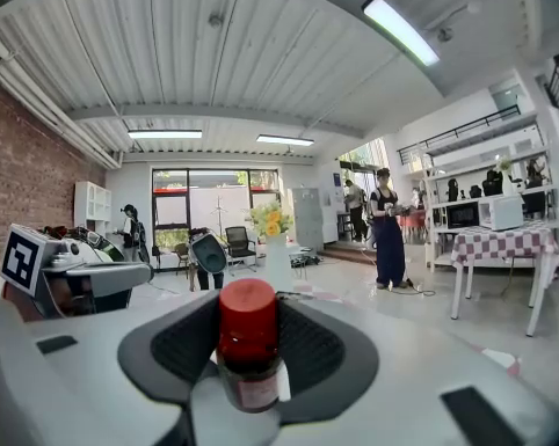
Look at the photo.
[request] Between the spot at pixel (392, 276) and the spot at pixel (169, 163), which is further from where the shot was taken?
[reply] the spot at pixel (169, 163)
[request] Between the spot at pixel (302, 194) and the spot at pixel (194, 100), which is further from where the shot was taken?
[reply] the spot at pixel (302, 194)
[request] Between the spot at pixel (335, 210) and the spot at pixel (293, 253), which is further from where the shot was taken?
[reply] the spot at pixel (335, 210)
